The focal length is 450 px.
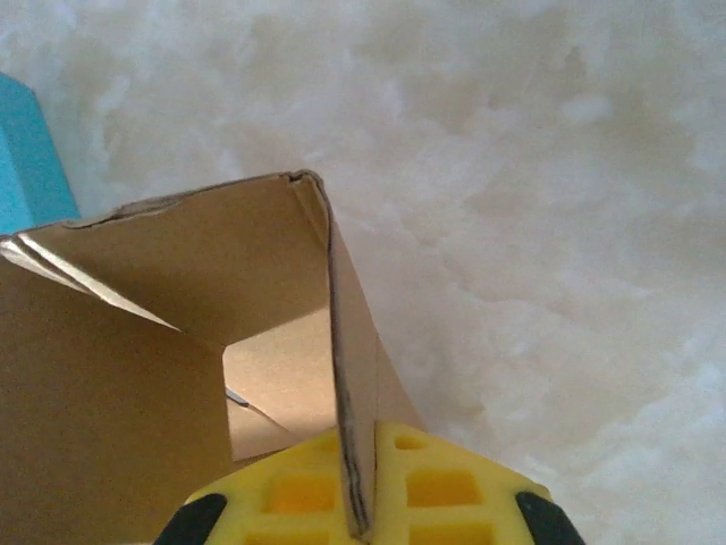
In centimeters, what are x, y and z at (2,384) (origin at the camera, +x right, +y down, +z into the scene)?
(-7.2, 2.1, 8.8)

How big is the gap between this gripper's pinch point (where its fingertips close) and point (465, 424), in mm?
102

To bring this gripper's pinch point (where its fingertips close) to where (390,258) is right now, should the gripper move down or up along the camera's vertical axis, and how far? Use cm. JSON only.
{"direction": "up", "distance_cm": 4.4}

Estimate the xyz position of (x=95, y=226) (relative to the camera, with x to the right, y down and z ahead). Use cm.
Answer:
(-4.6, -0.9, 7.5)

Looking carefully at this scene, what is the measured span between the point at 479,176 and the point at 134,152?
18.0 centimetres

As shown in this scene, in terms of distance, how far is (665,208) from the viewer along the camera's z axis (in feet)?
0.548

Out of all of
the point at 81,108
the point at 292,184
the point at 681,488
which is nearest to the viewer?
the point at 292,184

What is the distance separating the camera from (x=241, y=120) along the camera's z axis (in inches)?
8.67

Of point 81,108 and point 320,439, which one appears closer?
point 320,439

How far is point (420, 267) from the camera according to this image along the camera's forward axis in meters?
0.192

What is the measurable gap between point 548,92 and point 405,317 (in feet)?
0.360

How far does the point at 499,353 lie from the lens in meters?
0.181

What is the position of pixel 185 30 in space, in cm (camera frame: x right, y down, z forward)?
(-9.4, -13.0, 23.3)

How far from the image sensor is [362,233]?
0.655 ft

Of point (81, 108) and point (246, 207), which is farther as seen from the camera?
point (81, 108)

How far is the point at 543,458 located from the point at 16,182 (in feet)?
0.897

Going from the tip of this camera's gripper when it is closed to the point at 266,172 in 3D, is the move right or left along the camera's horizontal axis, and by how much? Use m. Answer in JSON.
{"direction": "left", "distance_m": 0.047}

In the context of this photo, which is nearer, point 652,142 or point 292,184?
point 292,184

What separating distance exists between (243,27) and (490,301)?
0.593 feet

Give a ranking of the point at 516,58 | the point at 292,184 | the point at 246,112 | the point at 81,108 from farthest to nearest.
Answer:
the point at 81,108
the point at 246,112
the point at 516,58
the point at 292,184

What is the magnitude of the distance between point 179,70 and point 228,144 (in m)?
0.053

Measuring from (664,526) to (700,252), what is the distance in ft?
0.332

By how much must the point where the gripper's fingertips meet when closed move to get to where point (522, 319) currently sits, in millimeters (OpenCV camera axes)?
(63, -18, 86)

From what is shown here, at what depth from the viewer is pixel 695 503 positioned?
0.159 meters

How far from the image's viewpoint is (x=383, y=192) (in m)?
0.198

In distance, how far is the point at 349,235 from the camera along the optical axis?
0.661ft

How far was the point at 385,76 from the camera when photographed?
20.1cm
